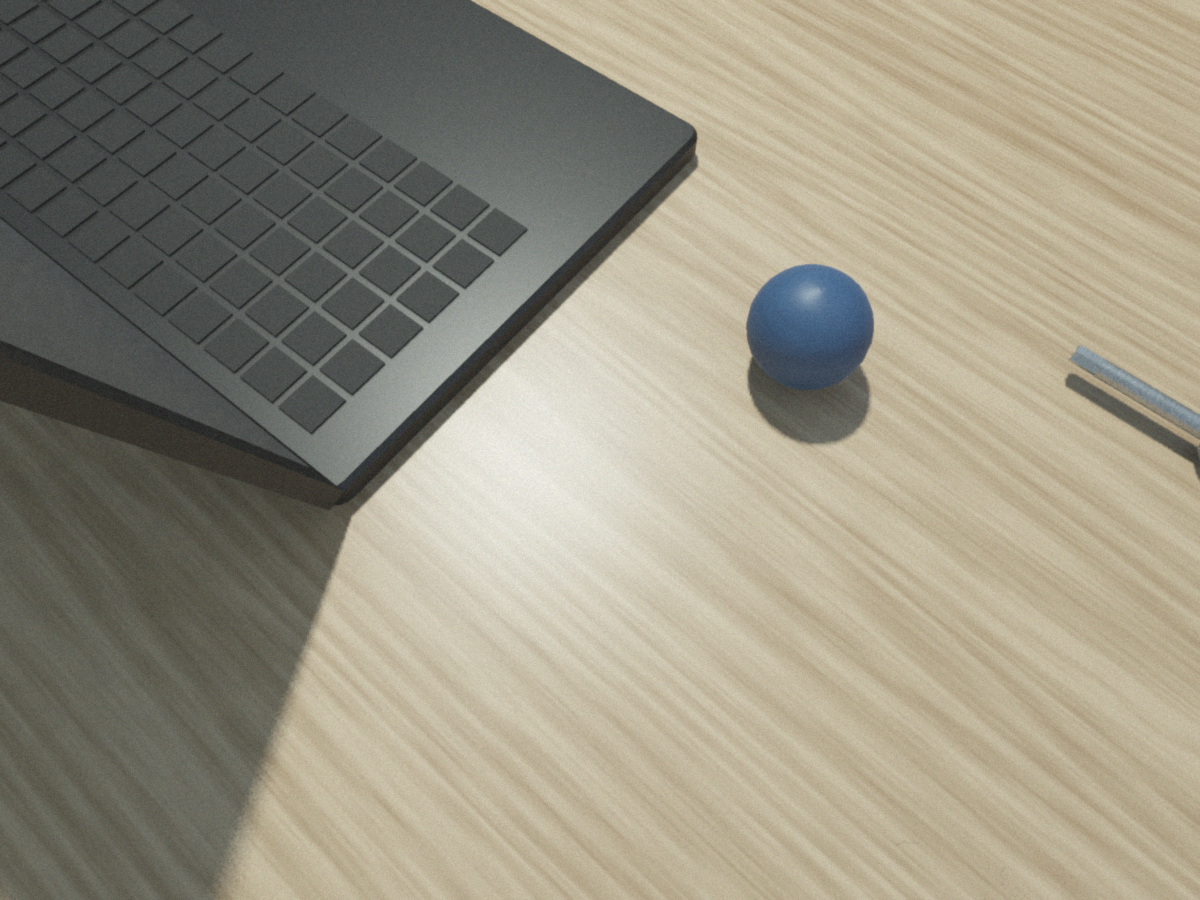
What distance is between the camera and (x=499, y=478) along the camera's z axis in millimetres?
316

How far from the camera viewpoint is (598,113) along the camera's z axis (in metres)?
0.377

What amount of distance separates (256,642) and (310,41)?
0.843 feet

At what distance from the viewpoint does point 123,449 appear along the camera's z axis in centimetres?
32.0

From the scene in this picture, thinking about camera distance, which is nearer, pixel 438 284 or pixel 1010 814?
pixel 1010 814

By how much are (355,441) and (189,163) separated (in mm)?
145

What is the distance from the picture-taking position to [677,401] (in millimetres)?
330

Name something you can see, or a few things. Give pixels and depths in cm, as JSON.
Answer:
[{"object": "ball", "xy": [810, 326], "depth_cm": 29.8}]

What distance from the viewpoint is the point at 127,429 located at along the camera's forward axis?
20.6cm

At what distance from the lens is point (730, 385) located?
1.093 feet

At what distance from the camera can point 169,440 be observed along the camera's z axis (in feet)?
0.719

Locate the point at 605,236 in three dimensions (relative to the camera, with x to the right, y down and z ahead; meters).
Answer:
(0.002, -0.081, 0.354)

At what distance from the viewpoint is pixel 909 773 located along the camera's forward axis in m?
0.273

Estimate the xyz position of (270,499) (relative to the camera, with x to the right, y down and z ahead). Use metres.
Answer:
(-0.111, 0.017, 0.312)

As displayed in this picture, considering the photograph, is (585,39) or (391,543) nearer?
(391,543)

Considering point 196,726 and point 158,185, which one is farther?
point 158,185

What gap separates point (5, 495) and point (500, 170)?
0.210m

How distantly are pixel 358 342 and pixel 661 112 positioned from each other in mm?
157
